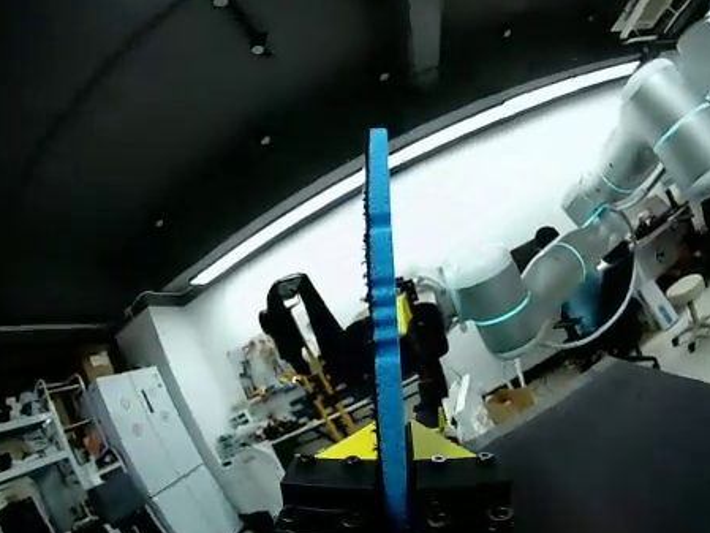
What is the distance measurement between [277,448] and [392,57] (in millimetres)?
4123

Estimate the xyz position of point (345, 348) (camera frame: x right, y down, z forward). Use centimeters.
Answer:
(-7.3, 58.0, 231.9)

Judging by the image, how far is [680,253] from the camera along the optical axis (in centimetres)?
211.8

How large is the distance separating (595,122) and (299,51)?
3.315 metres

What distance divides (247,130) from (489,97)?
2342mm

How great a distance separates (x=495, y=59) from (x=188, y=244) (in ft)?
12.566

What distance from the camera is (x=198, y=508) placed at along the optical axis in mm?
2175

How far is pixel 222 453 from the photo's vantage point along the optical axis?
2.816 m

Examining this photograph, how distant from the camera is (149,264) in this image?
133.07 inches

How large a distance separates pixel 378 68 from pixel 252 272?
2.473 m

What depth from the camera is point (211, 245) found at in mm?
3280

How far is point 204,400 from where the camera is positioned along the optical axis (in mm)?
3108

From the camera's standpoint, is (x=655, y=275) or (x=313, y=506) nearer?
(x=313, y=506)

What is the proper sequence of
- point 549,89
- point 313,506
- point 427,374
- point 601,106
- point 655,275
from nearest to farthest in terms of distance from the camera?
point 313,506, point 427,374, point 655,275, point 549,89, point 601,106

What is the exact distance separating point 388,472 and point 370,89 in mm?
3517

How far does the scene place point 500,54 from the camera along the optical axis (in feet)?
9.360

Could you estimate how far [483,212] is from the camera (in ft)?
10.091

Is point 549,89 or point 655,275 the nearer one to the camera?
point 655,275

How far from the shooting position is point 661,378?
498 millimetres

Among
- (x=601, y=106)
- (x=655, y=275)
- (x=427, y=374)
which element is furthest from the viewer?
(x=601, y=106)

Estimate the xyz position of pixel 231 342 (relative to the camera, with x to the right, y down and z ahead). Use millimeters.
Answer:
(-1402, 818, 3509)

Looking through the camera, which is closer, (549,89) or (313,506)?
(313,506)

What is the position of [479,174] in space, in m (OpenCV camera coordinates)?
(1.240, -0.956, 3.141)
